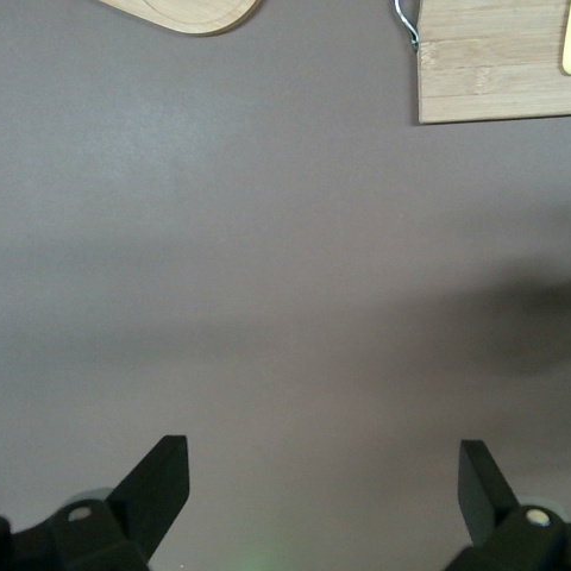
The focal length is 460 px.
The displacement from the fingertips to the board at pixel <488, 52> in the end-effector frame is 12 centimetres to the right, 24 centimetres up and 25 centimetres forward.
